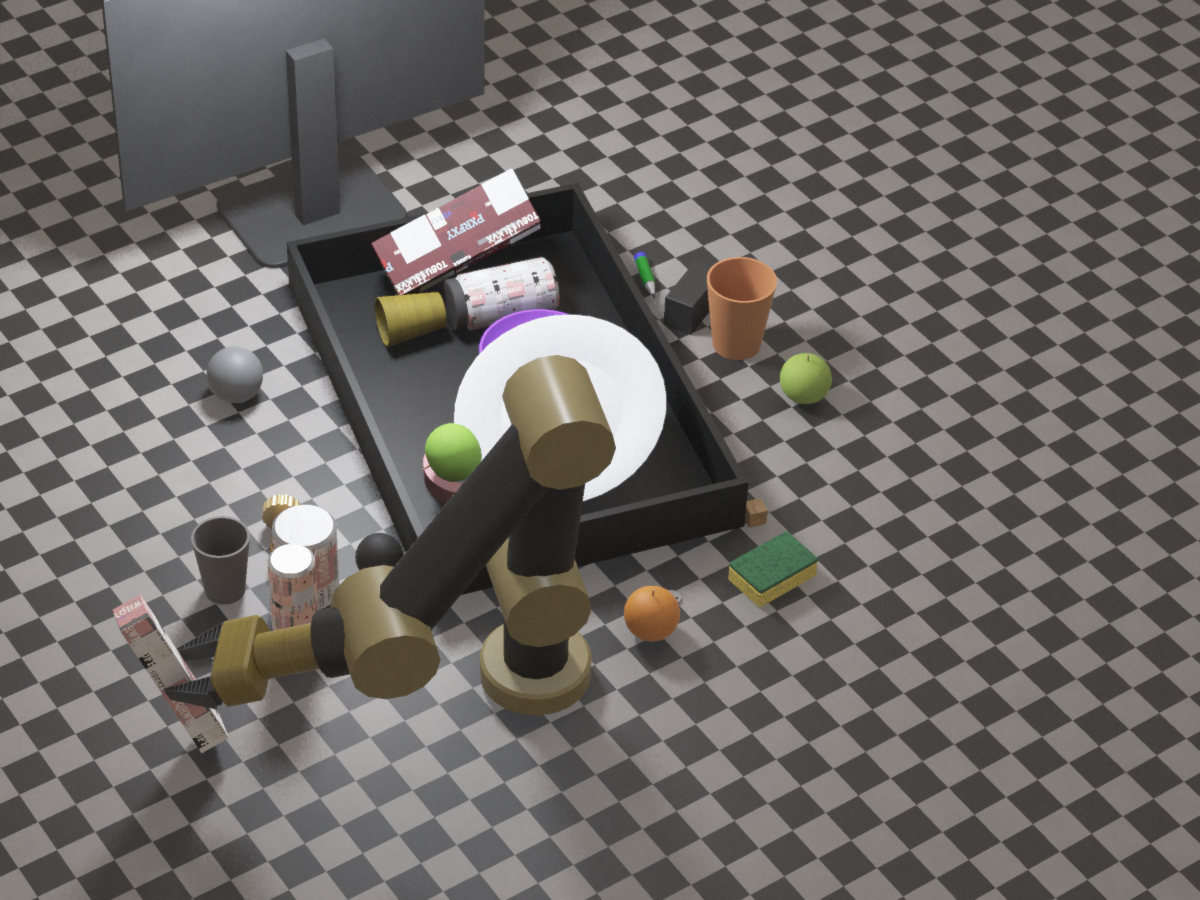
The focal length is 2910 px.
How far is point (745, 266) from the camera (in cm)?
370.9
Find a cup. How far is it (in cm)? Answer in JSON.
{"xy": [408, 316], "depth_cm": 368.4}
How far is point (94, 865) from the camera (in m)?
3.108
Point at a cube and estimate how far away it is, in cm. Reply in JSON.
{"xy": [756, 513], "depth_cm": 349.3}
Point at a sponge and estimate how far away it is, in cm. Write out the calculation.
Location: (773, 569)
Opposite edges: (738, 588), (807, 549)
Size in the image = √((807 − 738)² + (588 − 549)²) = 79 px
Real size ≈ 9.7 cm
Depth = focal length × real size / size in the image = 2910 × 9.7 / 79 = 357.3 cm
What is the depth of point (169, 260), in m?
3.835
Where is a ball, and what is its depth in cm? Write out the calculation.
Location: (234, 374)
Opposite edges: (206, 374), (262, 374)
Size in the image = 262 − 206 = 56 px
Real size ≈ 6.9 cm
Depth = focal length × real size / size in the image = 2910 × 6.9 / 56 = 358.6 cm
